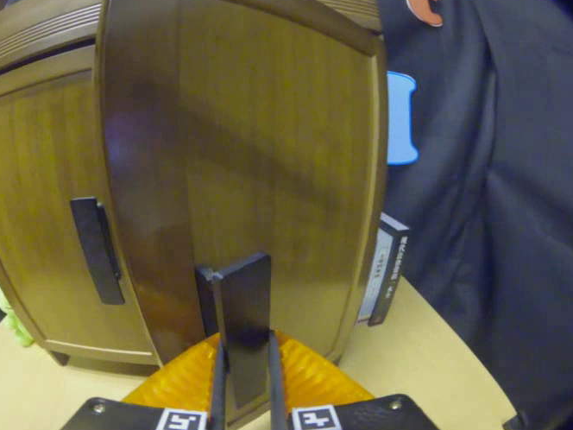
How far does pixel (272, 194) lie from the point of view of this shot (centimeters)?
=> 13.6
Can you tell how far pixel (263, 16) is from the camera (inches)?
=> 4.0
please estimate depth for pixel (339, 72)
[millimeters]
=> 141
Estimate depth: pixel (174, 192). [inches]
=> 4.0
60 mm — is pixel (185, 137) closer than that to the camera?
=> no
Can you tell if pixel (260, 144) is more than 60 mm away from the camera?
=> yes
